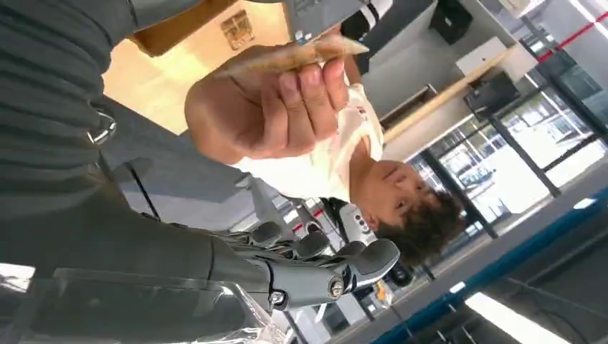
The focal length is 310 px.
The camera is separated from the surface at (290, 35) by 26.3 inches.
